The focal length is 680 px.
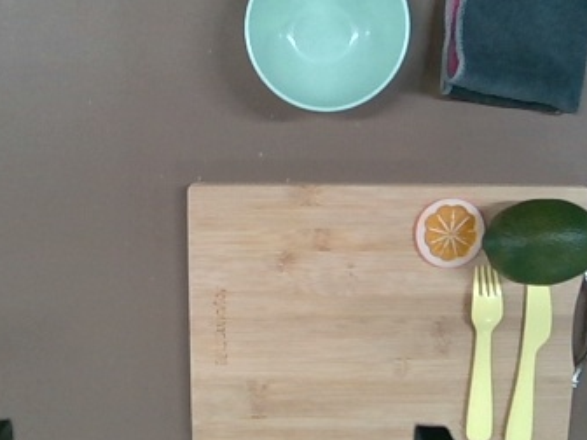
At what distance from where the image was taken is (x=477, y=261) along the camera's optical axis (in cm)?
57.0

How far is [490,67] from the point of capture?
0.52 m

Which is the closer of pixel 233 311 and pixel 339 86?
pixel 339 86

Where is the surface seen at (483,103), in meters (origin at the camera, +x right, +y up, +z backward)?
(0.155, 0.096, -0.559)

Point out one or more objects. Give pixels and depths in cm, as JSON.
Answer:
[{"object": "cutting board", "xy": [383, 316], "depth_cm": 58.0}]

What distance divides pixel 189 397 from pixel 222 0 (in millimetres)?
342

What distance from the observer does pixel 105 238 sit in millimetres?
572

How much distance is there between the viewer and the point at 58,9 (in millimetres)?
533

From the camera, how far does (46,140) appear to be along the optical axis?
55.4 cm

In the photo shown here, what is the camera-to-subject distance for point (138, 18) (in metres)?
0.54

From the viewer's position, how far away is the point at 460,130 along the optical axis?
1.846 feet

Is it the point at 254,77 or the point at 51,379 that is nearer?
the point at 254,77

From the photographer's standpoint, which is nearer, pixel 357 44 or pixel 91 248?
pixel 357 44

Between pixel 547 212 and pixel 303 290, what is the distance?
202mm

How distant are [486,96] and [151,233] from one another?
0.30 metres

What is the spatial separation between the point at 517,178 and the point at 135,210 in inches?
12.69

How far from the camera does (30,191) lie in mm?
561

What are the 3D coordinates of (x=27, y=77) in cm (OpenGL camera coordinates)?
(-22.0, 11.7, -54.3)
